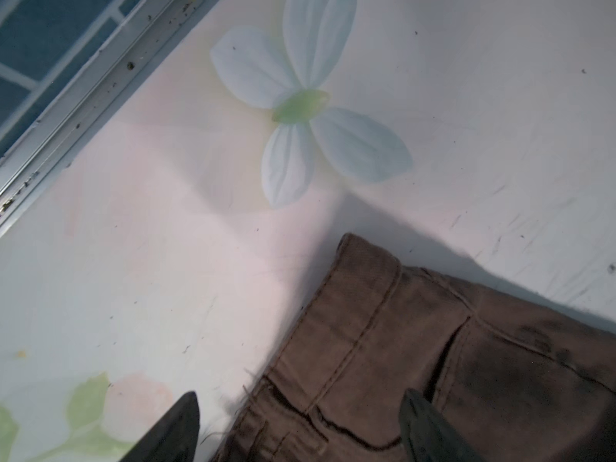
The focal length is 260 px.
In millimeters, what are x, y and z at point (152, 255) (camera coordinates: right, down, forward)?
(-90, 13, 146)

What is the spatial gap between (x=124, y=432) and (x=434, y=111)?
10.50 inches

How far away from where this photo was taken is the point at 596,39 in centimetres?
16.9

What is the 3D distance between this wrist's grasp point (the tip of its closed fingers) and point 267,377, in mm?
81

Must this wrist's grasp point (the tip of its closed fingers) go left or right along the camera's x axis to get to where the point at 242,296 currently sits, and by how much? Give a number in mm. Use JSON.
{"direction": "left", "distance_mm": 37}

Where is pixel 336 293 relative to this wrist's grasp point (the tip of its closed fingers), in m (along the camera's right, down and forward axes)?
(0.021, -0.020, 0.067)

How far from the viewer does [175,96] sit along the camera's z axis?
14.0 centimetres

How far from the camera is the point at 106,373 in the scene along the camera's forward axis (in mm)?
149

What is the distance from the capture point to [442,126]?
0.162 metres

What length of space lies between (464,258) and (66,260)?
24.0 centimetres

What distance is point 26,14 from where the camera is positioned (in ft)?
0.424

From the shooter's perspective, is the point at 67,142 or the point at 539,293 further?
the point at 539,293

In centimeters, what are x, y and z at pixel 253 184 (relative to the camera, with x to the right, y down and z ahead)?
(-3.2, -2.4, 15.0)

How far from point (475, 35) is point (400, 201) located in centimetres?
9.7

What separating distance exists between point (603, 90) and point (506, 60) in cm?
6.9

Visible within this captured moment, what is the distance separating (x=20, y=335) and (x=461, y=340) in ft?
0.878

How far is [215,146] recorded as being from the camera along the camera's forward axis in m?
0.145

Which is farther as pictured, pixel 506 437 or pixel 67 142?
pixel 506 437

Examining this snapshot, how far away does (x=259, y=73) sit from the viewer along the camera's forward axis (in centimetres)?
14.5

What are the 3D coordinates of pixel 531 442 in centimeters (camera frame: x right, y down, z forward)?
(15.0, 13.3, 17.2)

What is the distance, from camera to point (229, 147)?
146 mm

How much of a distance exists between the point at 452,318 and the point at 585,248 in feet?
0.357

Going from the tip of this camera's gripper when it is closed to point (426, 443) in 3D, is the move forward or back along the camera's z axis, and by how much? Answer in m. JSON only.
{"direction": "back", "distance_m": 0.020}

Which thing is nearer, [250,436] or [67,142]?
[67,142]

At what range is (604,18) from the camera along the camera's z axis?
0.168 m
